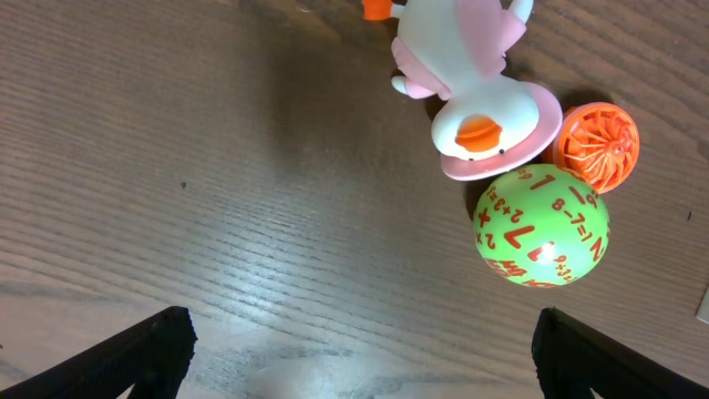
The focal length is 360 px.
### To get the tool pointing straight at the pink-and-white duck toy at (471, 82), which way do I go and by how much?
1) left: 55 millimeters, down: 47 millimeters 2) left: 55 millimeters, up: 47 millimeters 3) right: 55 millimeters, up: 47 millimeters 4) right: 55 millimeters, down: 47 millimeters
3)

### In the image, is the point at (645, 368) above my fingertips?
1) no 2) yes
1)

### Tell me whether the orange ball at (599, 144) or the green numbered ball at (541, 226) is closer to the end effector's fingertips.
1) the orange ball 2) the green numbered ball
2)

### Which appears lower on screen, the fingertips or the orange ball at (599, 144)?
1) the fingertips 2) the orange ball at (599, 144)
1)

